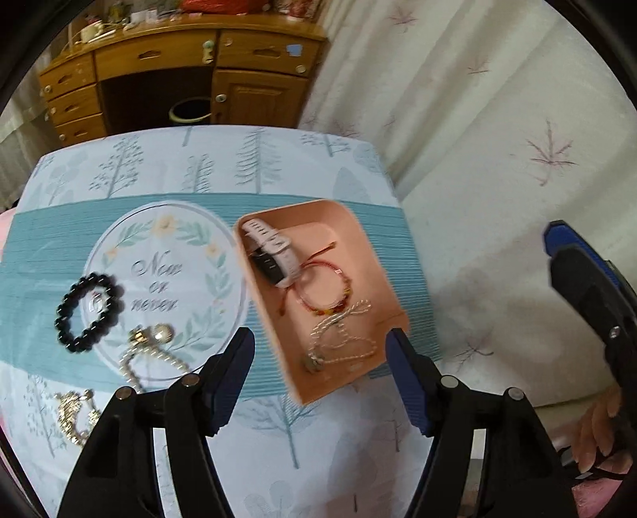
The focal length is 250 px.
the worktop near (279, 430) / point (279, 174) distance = 306 mm
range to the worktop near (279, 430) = 199 mm
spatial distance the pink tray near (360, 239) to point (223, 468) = 280 mm
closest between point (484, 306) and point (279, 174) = point (484, 306)
